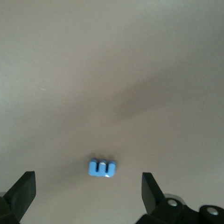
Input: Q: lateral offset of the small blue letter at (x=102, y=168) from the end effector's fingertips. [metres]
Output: Should be 0.014 metres to the right.
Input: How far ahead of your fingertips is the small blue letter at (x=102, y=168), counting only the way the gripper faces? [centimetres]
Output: 9.3 centimetres in the pointing direction.
